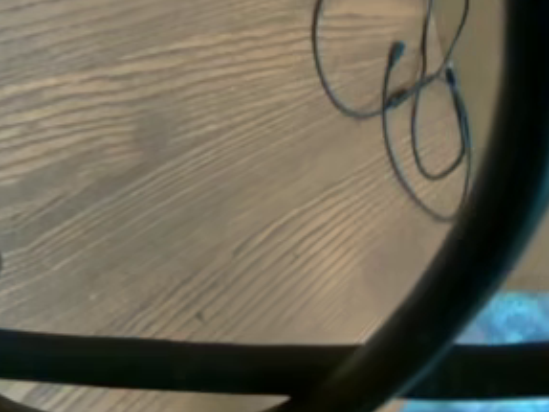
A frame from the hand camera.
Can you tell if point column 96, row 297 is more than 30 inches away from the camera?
no
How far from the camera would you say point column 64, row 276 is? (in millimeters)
386 millimeters
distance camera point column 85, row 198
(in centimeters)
40.5 centimeters
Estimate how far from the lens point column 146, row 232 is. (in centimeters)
44.0 centimeters
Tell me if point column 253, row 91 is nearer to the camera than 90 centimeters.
yes
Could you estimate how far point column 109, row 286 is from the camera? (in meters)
0.412 meters
